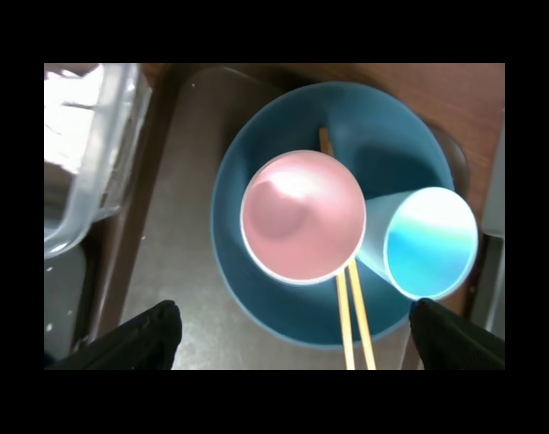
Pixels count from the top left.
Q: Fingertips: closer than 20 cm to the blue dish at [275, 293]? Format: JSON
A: {"estimate": true}
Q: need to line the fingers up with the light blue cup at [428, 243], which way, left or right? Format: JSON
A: {"estimate": "right"}
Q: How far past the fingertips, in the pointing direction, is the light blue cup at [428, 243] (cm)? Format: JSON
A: {"estimate_cm": 12.1}
